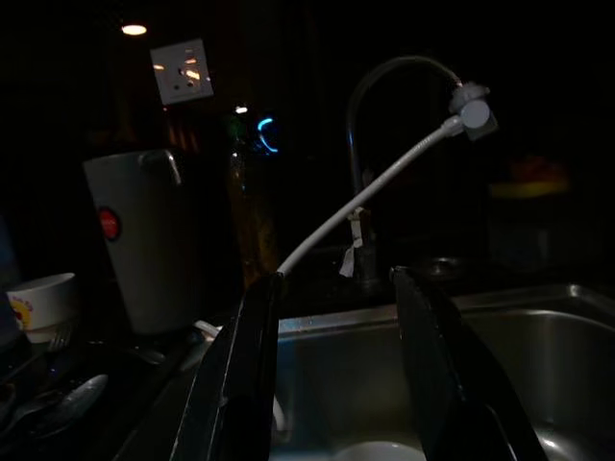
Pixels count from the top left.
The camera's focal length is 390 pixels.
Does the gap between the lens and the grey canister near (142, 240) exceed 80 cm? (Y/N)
N

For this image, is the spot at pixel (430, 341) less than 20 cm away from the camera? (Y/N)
Y

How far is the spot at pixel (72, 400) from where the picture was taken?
Approximately 36.3 cm.

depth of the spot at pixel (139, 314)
The depth is 52.0 cm.

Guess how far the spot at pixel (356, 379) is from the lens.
About 50.3 cm.

